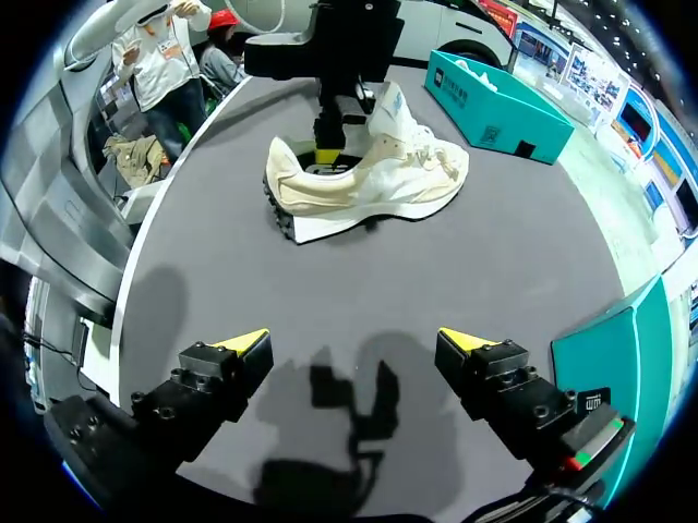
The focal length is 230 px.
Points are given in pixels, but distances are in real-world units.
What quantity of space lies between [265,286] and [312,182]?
0.415 ft

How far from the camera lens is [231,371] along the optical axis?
0.214 ft

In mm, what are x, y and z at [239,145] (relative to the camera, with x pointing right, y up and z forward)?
(-230, 212, 391)

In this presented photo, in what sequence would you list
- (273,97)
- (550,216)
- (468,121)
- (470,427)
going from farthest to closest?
(273,97) → (468,121) → (550,216) → (470,427)

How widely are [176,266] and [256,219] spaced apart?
0.460ft

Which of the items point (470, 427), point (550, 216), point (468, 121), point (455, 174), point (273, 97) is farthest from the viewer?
point (273, 97)

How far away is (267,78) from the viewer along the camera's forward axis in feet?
2.07

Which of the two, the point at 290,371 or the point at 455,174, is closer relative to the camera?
the point at 290,371

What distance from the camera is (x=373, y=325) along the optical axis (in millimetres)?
230

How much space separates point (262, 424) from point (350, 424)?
8.9 cm

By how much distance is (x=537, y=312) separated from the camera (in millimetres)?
232

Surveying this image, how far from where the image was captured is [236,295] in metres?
0.24

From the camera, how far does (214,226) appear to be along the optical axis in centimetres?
29.0

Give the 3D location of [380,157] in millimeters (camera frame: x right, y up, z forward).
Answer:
(26, 94, 219)

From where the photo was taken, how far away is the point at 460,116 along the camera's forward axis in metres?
0.42

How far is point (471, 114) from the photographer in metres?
0.38

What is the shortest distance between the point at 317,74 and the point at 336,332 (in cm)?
23.6

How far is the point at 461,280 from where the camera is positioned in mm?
257

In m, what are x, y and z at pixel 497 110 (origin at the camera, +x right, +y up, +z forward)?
(0.279, 0.272, 0.323)

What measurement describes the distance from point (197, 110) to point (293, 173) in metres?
1.12

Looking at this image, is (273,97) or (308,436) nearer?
(308,436)

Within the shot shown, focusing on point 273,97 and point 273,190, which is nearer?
point 273,190
